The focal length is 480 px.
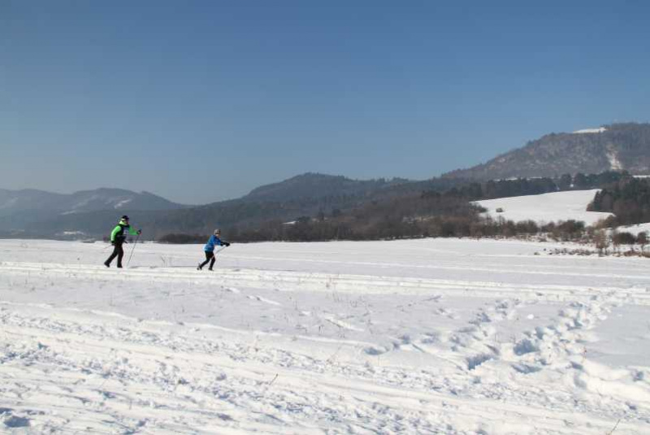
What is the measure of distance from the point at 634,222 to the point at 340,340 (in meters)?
77.3

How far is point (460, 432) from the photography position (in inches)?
207

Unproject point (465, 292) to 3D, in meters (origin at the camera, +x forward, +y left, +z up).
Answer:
(14.32, -4.22, -2.25)

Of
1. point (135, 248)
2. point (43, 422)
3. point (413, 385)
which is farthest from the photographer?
point (135, 248)

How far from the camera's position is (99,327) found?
921cm

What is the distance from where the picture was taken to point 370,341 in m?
8.30

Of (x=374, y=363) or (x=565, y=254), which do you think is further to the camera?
(x=565, y=254)

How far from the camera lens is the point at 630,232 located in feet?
178

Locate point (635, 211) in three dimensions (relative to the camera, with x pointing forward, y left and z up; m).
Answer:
(79.94, -52.26, 0.96)

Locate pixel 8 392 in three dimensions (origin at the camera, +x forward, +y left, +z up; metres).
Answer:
(6.08, 4.05, -2.23)

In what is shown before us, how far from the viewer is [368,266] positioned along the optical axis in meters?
23.2

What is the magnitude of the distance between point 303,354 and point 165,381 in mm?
2177

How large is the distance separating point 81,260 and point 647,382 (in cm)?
2210

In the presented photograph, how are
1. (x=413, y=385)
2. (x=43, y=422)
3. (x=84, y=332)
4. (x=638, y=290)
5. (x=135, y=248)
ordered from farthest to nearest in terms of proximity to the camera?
(x=135, y=248) → (x=638, y=290) → (x=84, y=332) → (x=413, y=385) → (x=43, y=422)

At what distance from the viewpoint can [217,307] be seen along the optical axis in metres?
11.2

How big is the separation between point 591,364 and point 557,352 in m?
0.76

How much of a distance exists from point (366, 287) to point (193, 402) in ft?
31.5

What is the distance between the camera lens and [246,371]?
22.7 ft

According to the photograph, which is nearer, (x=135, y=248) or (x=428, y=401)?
(x=428, y=401)

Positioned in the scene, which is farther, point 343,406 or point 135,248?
point 135,248

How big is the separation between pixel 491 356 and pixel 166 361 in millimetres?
5209

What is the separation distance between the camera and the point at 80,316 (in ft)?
32.5

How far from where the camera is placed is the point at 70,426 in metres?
5.16
